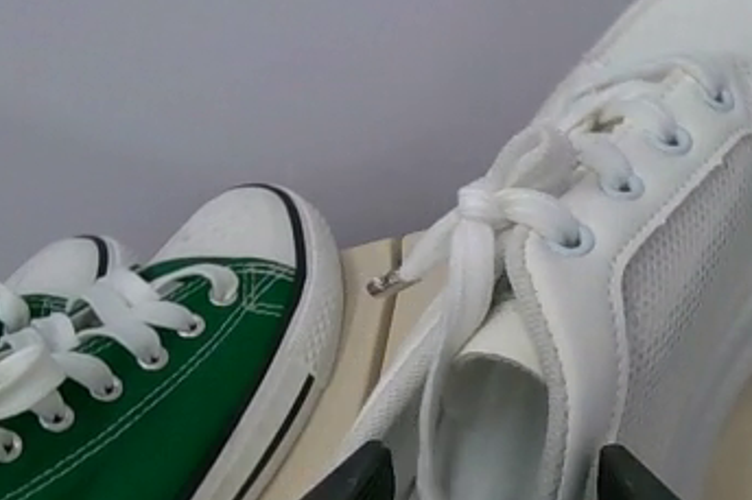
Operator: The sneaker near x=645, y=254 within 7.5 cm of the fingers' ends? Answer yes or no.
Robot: Yes
